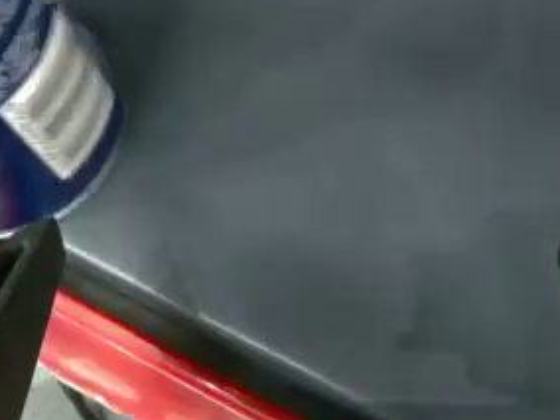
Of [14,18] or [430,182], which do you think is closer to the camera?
[14,18]

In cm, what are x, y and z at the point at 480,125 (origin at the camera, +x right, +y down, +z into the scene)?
(5.2, -2.2, 17.3)

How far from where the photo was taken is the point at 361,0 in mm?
188

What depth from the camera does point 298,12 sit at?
18.7 centimetres

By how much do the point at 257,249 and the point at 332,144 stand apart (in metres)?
0.03

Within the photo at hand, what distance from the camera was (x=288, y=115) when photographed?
17.5 cm

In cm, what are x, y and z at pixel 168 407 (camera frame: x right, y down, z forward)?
(-2.9, 5.2, 16.8)

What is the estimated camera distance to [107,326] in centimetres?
16.4

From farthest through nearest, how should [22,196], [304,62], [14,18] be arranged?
[304,62] > [22,196] > [14,18]

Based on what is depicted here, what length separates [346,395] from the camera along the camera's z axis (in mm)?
146

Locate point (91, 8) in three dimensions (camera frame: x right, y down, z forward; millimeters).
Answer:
(-54, -57, 190)

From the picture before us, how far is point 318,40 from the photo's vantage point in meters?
0.18

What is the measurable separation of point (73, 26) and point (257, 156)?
0.05 metres

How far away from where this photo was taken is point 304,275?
6.20 inches

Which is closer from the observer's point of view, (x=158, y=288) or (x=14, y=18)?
(x=14, y=18)

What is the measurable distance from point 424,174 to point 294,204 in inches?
1.34

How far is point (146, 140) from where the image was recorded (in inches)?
6.79

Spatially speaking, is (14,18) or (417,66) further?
(417,66)

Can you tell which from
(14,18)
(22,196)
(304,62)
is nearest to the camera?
(14,18)

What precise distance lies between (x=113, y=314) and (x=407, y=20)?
0.369ft

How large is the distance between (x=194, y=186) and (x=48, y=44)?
0.05 meters

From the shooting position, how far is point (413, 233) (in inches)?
6.35
